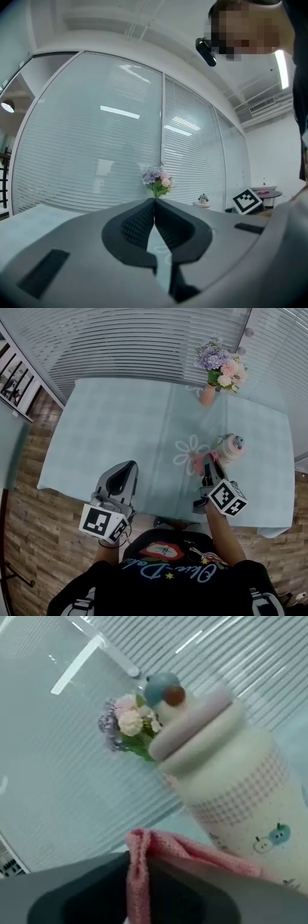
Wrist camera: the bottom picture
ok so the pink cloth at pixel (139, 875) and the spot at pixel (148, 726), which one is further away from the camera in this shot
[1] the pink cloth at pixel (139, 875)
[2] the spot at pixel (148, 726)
[2]
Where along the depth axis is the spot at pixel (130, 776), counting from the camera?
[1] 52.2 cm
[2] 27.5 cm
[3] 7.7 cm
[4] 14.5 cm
[1]
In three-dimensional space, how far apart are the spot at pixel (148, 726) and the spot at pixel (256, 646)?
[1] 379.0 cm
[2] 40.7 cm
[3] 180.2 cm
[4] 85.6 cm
[2]
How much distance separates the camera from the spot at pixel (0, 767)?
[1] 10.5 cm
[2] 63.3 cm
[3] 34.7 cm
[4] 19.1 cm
[2]
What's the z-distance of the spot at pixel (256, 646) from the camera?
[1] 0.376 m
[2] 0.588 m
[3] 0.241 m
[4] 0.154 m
[1]
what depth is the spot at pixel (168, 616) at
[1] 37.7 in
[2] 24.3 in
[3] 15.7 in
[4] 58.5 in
[3]
